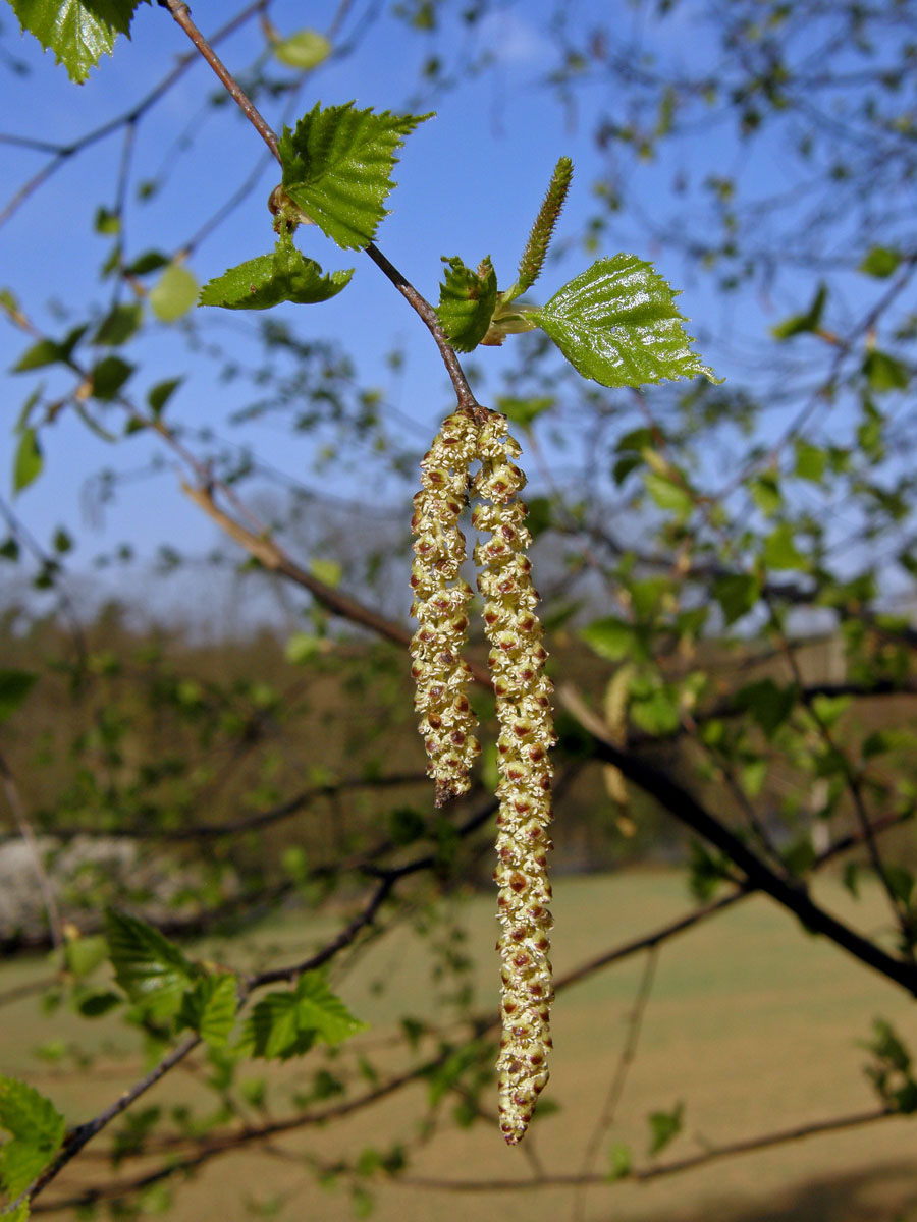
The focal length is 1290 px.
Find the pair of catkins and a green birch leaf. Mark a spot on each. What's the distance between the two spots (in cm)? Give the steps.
Pair of catkins: at (515, 713), depth ≈ 13.2 cm
Green birch leaf: at (622, 325), depth ≈ 13.6 cm
Difference in the image plane ≈ 4.2 cm
Depth difference = 13.6 - 13.2 = 0.4 cm
Distance = √(difference in the image plane² + depth difference²) = √(4.2² + 0.4²) = 4.2 cm
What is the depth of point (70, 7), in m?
0.16
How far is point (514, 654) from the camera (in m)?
0.13
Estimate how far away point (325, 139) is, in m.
0.14
